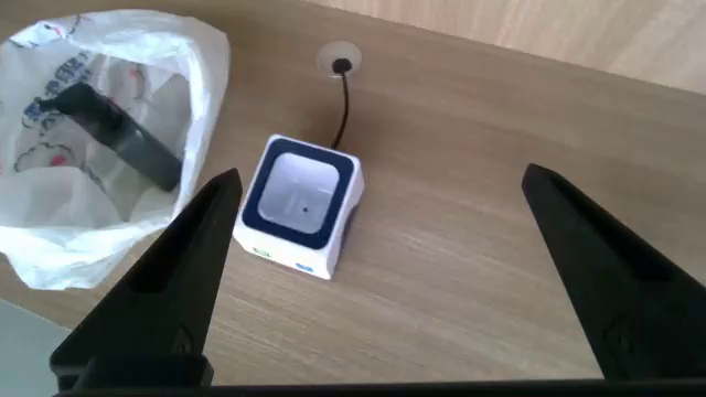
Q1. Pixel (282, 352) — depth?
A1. 34.1 cm

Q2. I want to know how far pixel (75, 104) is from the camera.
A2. 29.0 cm

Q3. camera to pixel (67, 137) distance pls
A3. 42.5 cm

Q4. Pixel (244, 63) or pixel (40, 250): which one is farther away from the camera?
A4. pixel (244, 63)

